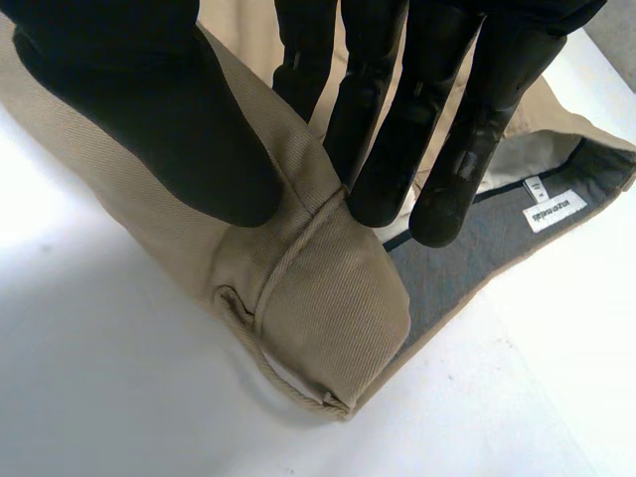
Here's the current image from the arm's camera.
Input: Tell me how far into the scene the point at x=632, y=139 sits, measured from the camera.
[A] 80.2cm [B] 45.6cm
Output: B
Input: Tell me how far into the scene the point at x=627, y=344 sits, measured from the camera.
[A] 53.7cm [B] 25.6cm
Output: B
Input: Tell me how far into the scene the point at x=282, y=405 sits, measured from the camera.
[A] 14.0cm [B] 8.2cm
Output: A
